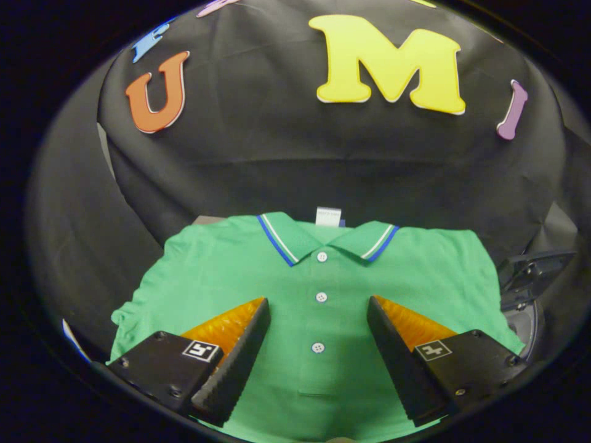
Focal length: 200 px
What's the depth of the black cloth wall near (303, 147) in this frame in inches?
17.5
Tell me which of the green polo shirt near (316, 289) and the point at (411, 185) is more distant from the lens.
point at (411, 185)
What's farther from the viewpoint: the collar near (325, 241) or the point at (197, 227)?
point at (197, 227)
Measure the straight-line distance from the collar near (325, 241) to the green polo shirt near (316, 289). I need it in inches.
2.4
